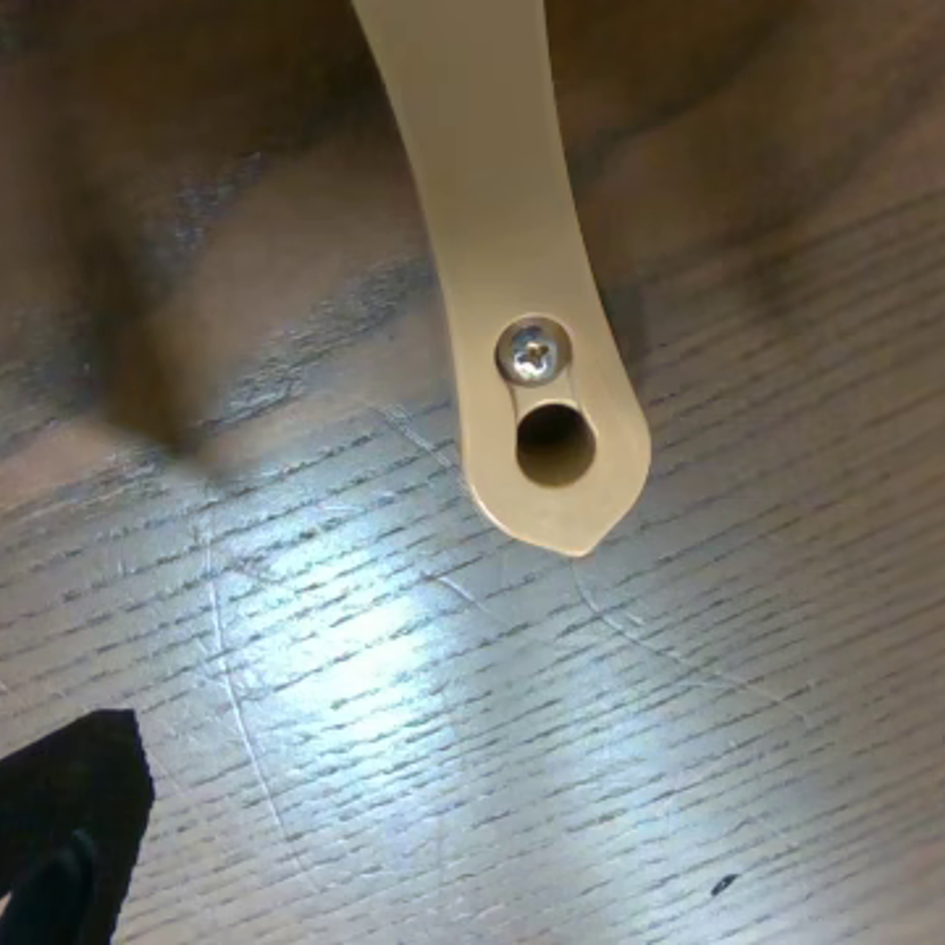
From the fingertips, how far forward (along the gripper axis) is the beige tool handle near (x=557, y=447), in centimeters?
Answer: 3.4 cm
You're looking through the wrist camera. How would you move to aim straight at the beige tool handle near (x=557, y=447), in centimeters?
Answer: 0.1 cm right, 2.6 cm up
